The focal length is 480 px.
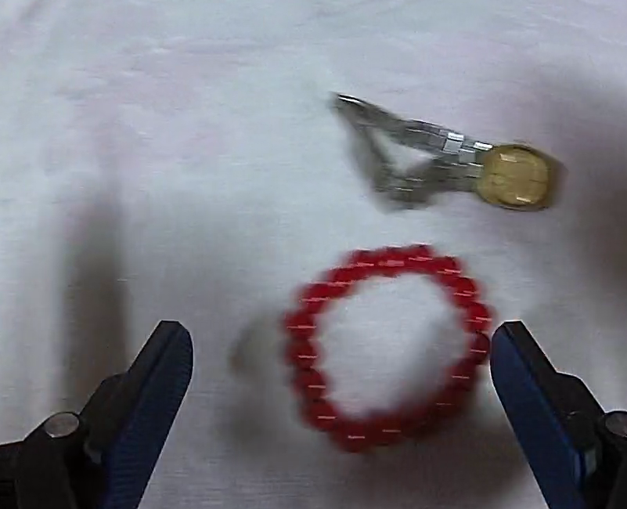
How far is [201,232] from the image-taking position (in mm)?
165

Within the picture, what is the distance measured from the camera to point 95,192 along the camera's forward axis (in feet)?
0.57

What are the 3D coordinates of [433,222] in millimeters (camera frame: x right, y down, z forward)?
(41, -11, 162)

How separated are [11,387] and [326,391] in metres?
0.11

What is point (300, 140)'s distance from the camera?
18.3 centimetres

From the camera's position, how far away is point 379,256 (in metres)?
0.15

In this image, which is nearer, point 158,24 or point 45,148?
point 45,148

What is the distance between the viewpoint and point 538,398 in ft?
0.27

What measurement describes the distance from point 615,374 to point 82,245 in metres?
0.19

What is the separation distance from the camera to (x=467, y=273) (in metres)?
0.15

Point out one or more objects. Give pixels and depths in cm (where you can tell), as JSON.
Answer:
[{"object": "pale pink cloth", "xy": [24, 134], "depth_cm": 19.8}, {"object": "wristwatch", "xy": [518, 175], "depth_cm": 15.9}, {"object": "red bead bracelet", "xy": [388, 346]}]

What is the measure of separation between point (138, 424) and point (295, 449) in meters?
0.06

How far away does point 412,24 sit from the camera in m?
0.23

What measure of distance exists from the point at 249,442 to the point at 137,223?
88 mm

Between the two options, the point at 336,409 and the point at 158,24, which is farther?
the point at 158,24

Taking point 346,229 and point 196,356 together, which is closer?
point 196,356

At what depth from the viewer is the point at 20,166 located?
0.616 ft

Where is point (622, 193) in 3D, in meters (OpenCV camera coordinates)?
(0.126, -0.022, 0.166)
